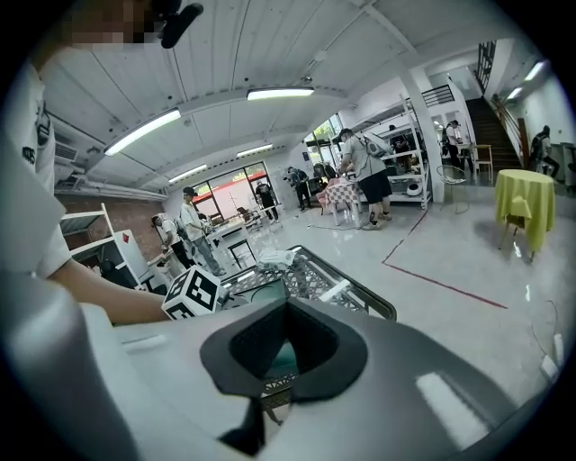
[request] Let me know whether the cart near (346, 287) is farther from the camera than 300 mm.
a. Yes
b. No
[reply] a.
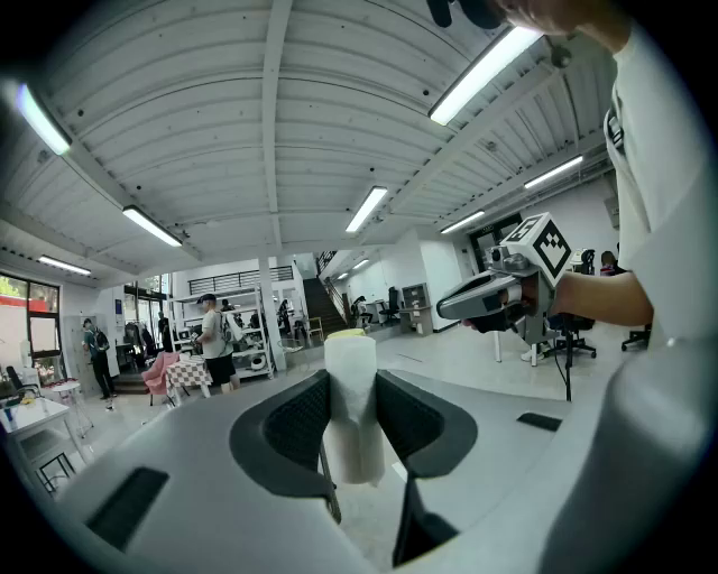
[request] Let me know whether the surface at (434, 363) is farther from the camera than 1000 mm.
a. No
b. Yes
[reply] b.
